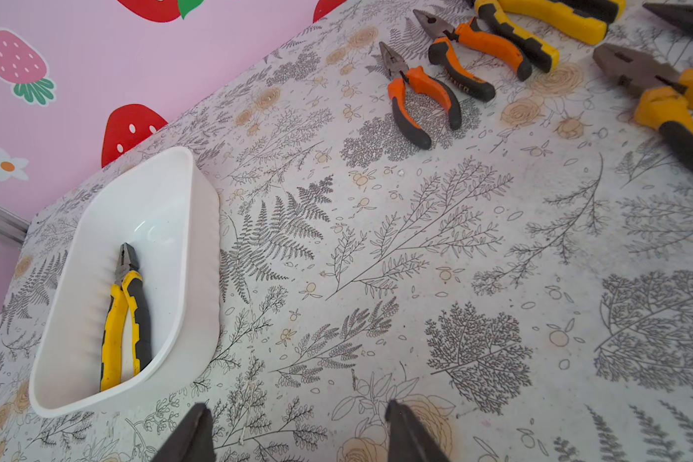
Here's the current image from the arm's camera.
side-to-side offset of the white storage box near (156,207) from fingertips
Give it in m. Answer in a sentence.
That's 0.189 metres to the left.
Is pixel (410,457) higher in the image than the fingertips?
No.
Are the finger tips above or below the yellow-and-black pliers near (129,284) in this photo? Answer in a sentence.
In the photo, the finger tips are below the yellow-and-black pliers near (129,284).
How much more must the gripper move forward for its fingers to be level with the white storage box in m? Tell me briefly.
Roughly 0.318 metres ahead of the tips.
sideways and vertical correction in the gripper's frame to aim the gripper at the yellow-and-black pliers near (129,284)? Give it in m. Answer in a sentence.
Aligning the claw with the yellow-and-black pliers near (129,284) in the gripper's own frame takes 0.190 metres to the left and 0.123 metres down.
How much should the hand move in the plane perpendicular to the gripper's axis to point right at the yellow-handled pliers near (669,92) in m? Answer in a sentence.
You'd go 0.231 metres to the right and 0.064 metres up.
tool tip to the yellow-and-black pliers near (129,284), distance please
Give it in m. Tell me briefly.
Roughly 0.321 metres.
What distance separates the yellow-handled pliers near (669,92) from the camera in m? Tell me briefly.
Around 0.214 metres.
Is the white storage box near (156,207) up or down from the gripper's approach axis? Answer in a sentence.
In the gripper's frame, pointing straight at the white storage box near (156,207) requires the gripper to move down.
